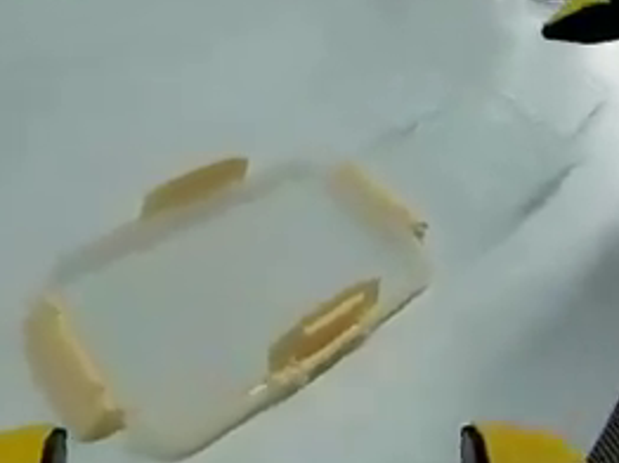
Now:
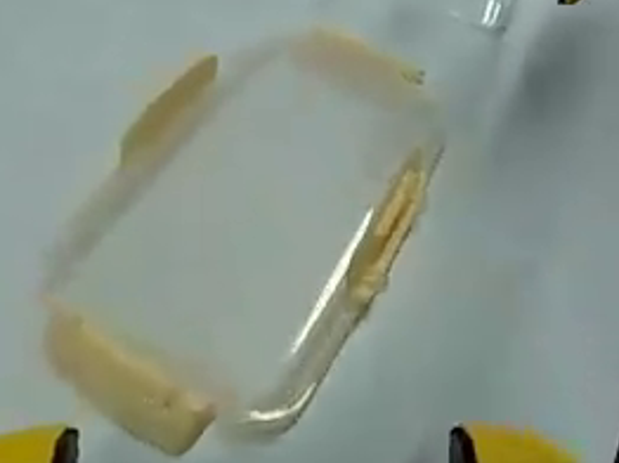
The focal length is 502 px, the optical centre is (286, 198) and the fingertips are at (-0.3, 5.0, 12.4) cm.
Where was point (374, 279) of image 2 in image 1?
[298, 372]
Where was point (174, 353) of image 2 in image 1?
[110, 365]
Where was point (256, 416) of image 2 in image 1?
[161, 438]
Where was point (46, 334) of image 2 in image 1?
[27, 315]
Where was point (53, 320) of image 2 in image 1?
[38, 305]
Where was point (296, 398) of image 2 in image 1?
[196, 437]
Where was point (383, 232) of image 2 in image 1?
[316, 336]
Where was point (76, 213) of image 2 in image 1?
[92, 240]
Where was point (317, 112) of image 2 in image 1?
[318, 231]
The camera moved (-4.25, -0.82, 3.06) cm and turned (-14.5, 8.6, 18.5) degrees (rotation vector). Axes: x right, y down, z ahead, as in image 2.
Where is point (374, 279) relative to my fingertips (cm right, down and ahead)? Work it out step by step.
Match in image 1: (298, 372)
Lens distortion: small
With the camera's turn undone = (298, 372) rotated by (14.5, -8.6, -18.5) degrees = (257, 240)
Parallax in x = 257 − 374 = -117 px
Pixels from centre = 257 − 286 = -29 px
Depth = (focal length × move right − pixels from centre × move ahead) ÷ parallax = (502 × (-4.25) − (-29) × 3.06) ÷ (-117) = (-2133.5 − (-88.74)) ÷ (-117) = -2044.76 ÷ (-117) = 17.5 cm
Right of the camera = (x − centre x) × depth ÷ focal length = (374 − 286) × 17.5 ÷ 502 = 3.1 cm
Down from the camera = (y − centre y) × depth ÷ focal length = (279 − 198) × 17.5 ÷ 502 = 2.8 cm
Offset = (right, down, depth) − fingertips = (3.1, 2.8, 17.5) − (-0.3, 5.0, 12.4) = (3.4, -2.2, 5.1) cm
If I closed now, would that point be between the fingertips? no
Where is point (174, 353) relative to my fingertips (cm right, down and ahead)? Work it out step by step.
Match in image 1: (110, 365)
Lens distortion: significant, but it mostly cancels in the depth
With the camera's turn undone = (110, 365) rotated by (14.5, -8.6, -18.5) degrees = (79, 297)
Parallax in x = 79 − 174 = -95 px
Pixels from centre = 79 − 286 = -207 px
Depth = (focal length × move right − pixels from centre × move ahead) ÷ parallax = (502 × (-4.25) − (-207) × 3.06) ÷ (-95) = (-2133.5 − (-633.42)) ÷ (-95) = -1500.08 ÷ (-95) = 15.8 cm
Right of the camera ≈ -3.7 cm
Down from the camera ≈ 5.1 cm
Offset = (right, down, depth) − fingertips = (-3.7, 5.1, 15.8) − (-0.3, 5.0, 12.4) = (-3.4, 0.1, 3.4) cm
If I closed now, would that point be between the fingertips? no
